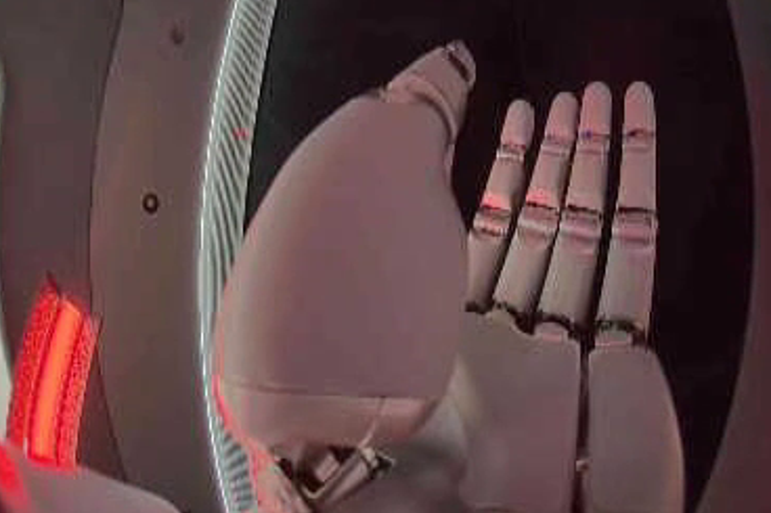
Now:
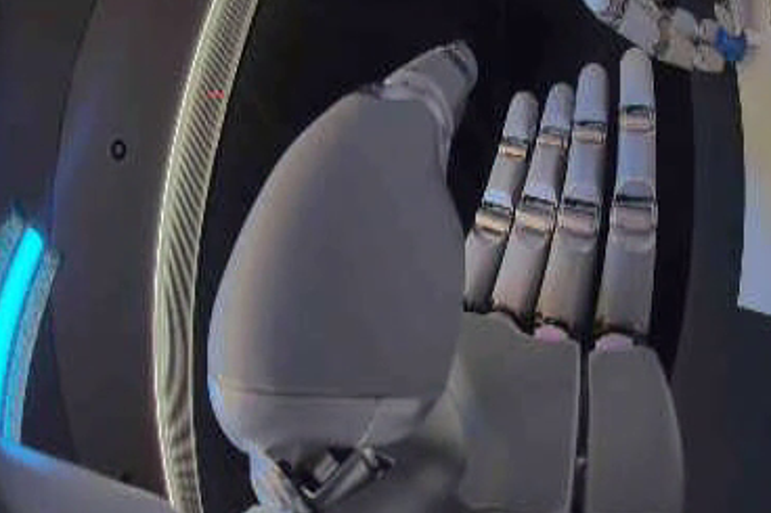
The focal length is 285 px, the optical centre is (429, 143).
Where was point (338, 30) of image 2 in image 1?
[351, 48]
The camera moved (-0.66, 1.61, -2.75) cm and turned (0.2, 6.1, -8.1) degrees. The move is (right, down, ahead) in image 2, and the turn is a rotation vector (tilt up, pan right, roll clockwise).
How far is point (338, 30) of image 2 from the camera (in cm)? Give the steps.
Same point in image 1: (351, 48)
Lens distortion: too large to triangulate
Depth by eye ~ 90.1 cm
